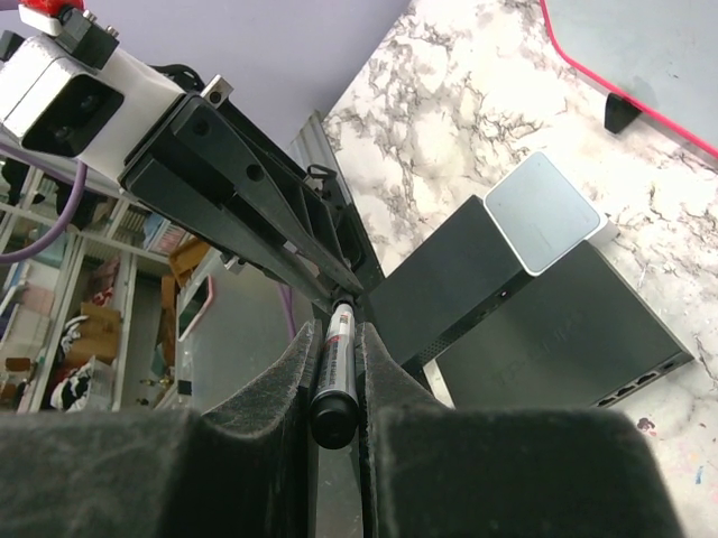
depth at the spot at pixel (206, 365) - 0.834 m.
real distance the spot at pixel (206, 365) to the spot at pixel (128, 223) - 2.157 m.
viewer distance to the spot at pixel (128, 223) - 2.623 m.
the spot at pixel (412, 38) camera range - 0.632 m.
